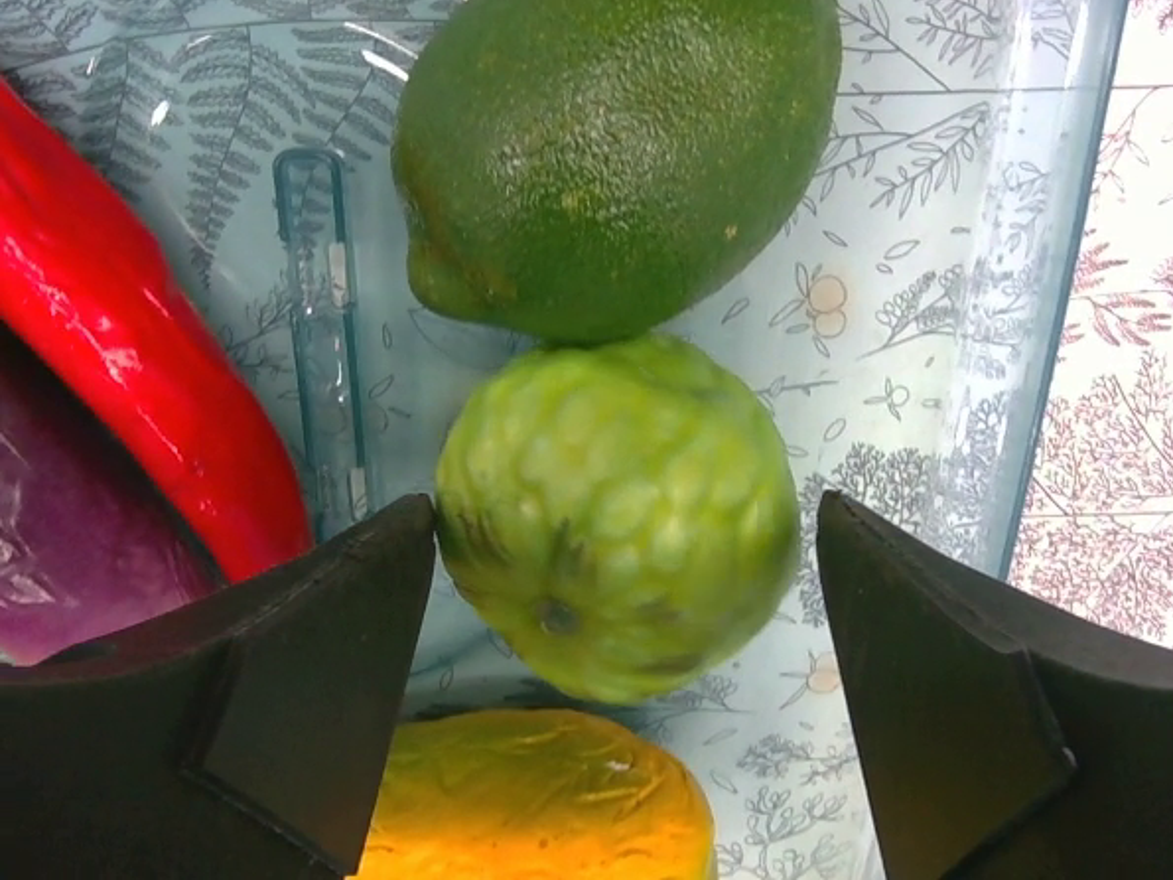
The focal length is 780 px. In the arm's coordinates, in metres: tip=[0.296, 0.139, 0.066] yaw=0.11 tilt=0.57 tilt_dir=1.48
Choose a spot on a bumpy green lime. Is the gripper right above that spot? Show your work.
Bumpy green lime: at (620, 535)
Going straight down, the gripper lands at: (624, 514)
Error right in the image ≈ -0.003 m
Error up in the image ≈ 0.007 m, ignoring height (the point only appears below the landing spot because of the viewpoint)
Image right, in the arm's axes = (cos(yaw), sin(yaw)) = (cos(0.11), sin(0.11)) = (0.994, 0.110)
Image up, in the arm's axes = (-sin(yaw), cos(yaw)) = (-0.110, 0.994)
Move = error right · image right + error up · image up = -0.003 · (0.994, 0.110) + 0.007 · (-0.110, 0.994) = (-0.004, 0.007) m
New position = tip + move = (0.296, 0.139) + (-0.004, 0.007) = (0.292, 0.146) m
Distance to move = √((-0.004)² + 0.007²) = 0.008 m
Lined up (within 0.02 m)? 0.008 < 0.02, so yes
